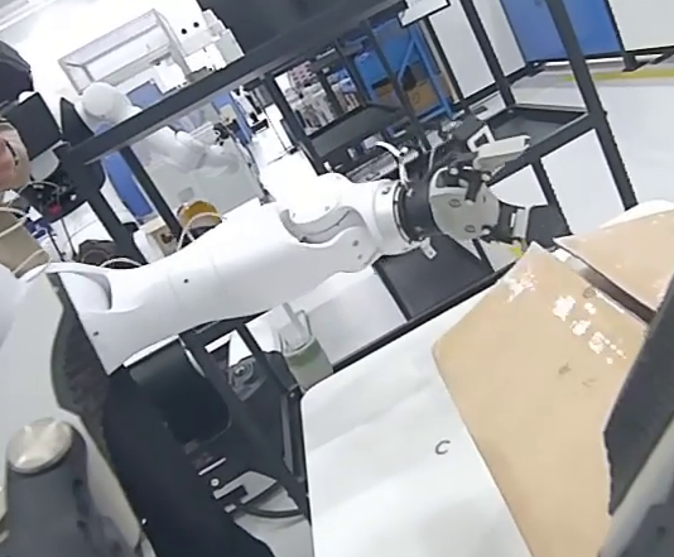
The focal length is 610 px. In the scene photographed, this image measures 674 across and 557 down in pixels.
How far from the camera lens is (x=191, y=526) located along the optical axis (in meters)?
1.044

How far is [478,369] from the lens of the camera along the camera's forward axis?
0.417 m

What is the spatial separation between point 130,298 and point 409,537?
35.4cm

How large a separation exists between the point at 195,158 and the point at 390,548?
127.9 cm

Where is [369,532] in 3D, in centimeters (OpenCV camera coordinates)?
(2.7, 22.5, 56.0)

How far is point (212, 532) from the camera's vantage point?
106.2 centimetres

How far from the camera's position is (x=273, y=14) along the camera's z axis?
2.640 meters

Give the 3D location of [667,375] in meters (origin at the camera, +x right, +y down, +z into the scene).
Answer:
(0.049, 0.016, 0.090)

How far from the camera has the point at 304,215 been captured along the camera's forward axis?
65.1cm

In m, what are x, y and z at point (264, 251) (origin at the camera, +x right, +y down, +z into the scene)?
(-0.078, -0.020, 0.657)

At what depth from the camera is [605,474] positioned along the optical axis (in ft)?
0.962

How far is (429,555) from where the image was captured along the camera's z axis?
50.6 cm

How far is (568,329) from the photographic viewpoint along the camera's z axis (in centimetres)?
39.2

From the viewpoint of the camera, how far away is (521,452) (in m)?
0.338

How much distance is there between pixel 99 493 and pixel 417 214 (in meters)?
0.552
